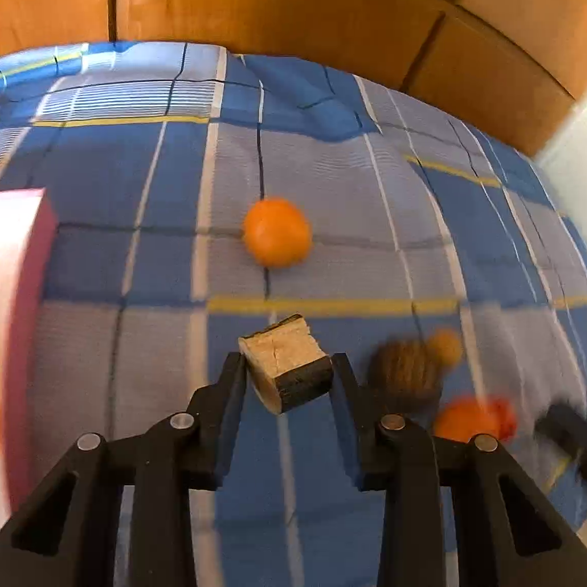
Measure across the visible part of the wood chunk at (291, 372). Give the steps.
True size ≈ 3.1 cm
Edges: (271, 325), (304, 403)
Size in pixels = √((304 − 271)² + (403 − 325)²) = 85 px
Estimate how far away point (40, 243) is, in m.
0.127
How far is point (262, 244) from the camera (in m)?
0.162
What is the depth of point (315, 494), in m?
0.119
